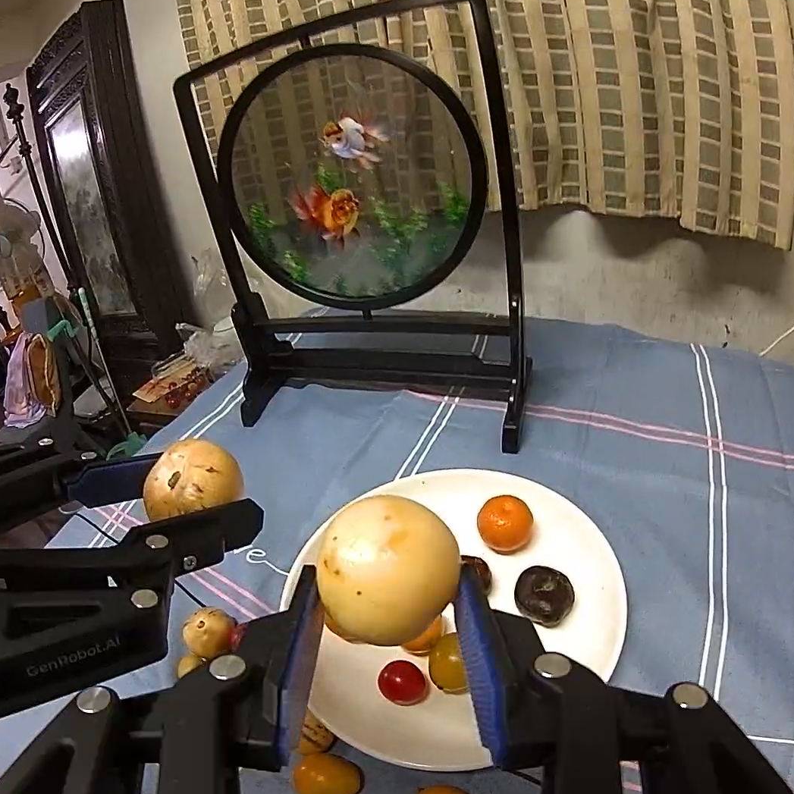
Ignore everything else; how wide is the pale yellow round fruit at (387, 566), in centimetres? 3.4 centimetres.
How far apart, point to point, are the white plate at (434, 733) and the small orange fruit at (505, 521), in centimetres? 16.8 centimetres.
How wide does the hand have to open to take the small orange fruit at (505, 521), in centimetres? 4.5 centimetres.
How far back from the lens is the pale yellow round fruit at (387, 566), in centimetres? 10.1 centimetres.
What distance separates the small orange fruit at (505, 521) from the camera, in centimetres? 35.3 centimetres.
